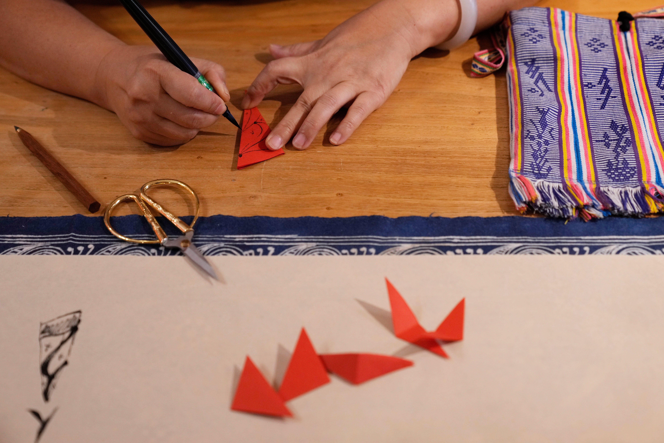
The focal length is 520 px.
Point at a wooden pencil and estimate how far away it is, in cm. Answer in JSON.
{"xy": [58, 171], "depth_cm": 44.9}
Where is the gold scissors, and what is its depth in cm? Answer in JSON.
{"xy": [158, 229], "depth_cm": 40.5}
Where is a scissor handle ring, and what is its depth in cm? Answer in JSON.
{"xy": [176, 184], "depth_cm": 44.2}
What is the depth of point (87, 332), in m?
0.363
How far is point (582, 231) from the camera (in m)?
0.398
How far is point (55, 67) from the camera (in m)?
0.509
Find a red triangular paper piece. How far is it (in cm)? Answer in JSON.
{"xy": [362, 365], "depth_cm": 33.3}
